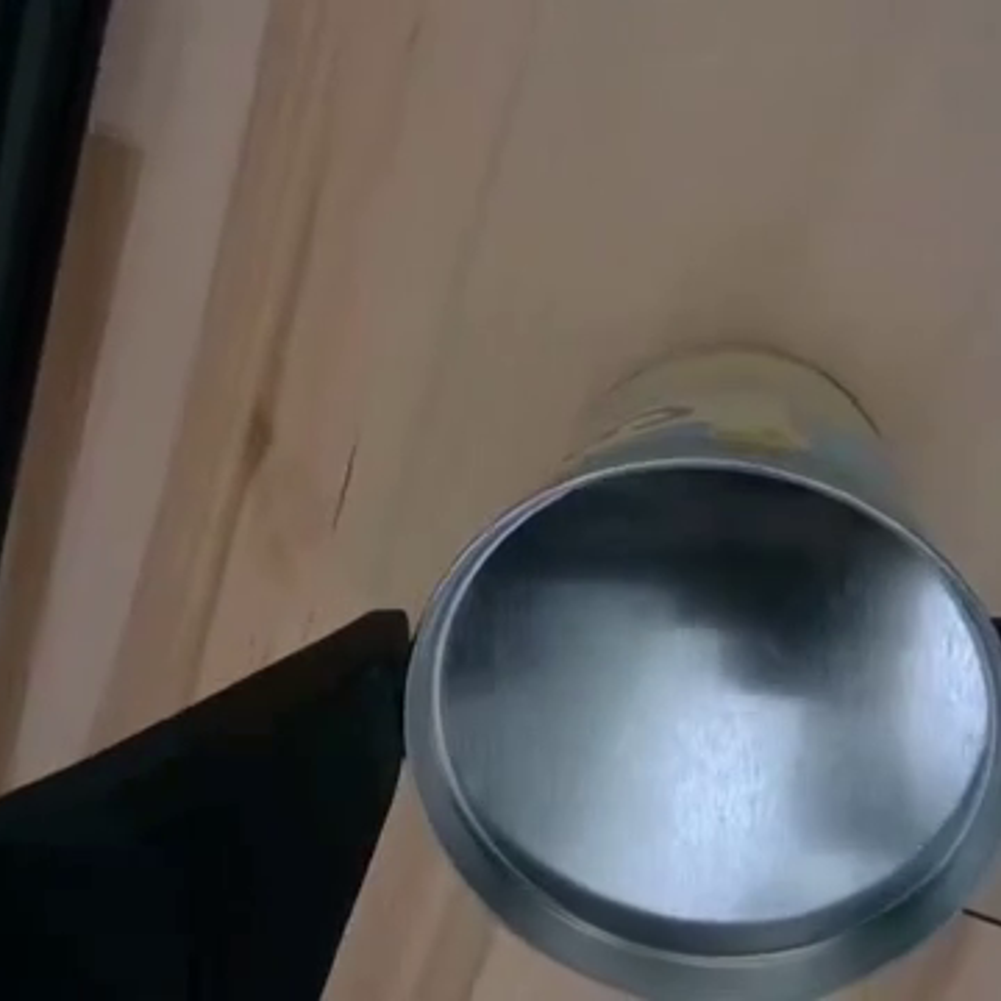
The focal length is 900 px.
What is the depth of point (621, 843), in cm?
10.5
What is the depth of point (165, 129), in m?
0.233
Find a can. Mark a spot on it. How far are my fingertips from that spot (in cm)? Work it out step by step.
Where the fingertips would meet: pixel (717, 667), depth: about 11.0 cm
Can: pixel (707, 715), depth: about 10.2 cm
Ahead = object depth - fingertip depth = 10.2 - 11.0 = -0.8 cm
Right of the fingertips: about -0.2 cm
Down from the fingertips: about 0.4 cm
Distance = sqrt(ahead^2 + right^2 + down^2) = sqrt((-0.8)^2 + (-0.2)^2 + 0.4^2) = 0.9 cm
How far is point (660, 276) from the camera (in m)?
0.193
